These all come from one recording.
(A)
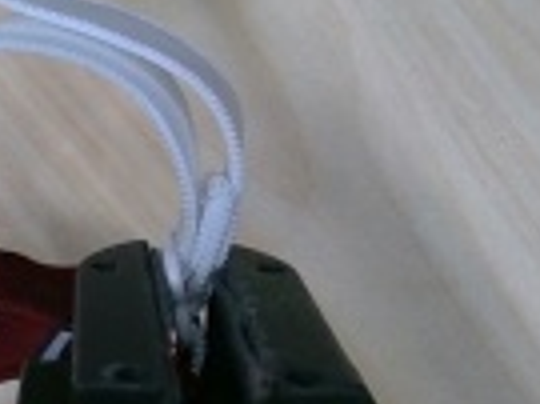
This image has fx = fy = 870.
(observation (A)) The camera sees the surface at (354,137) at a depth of 7in.
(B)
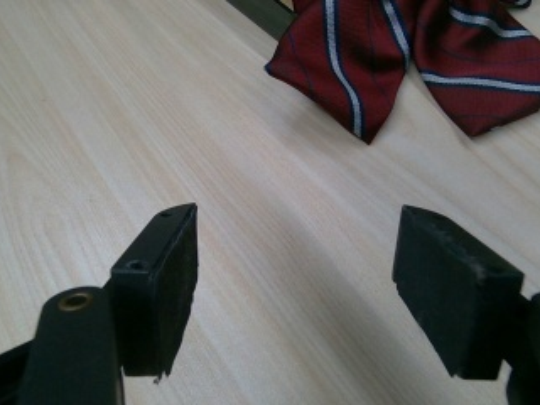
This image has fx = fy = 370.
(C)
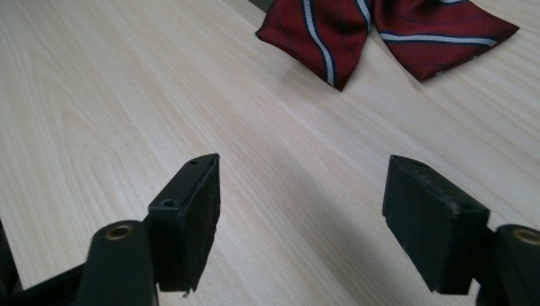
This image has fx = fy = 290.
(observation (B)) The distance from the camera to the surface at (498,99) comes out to 7in.
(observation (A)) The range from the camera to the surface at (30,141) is 7in.
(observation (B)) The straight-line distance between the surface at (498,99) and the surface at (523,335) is 5in.
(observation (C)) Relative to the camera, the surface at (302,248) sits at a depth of 6in.
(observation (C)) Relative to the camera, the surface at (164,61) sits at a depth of 8in.
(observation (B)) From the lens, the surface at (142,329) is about 3in away.
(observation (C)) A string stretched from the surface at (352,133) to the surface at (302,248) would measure 3in.
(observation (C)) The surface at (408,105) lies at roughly 6in from the camera.
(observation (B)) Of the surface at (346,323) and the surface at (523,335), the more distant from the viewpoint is the surface at (346,323).
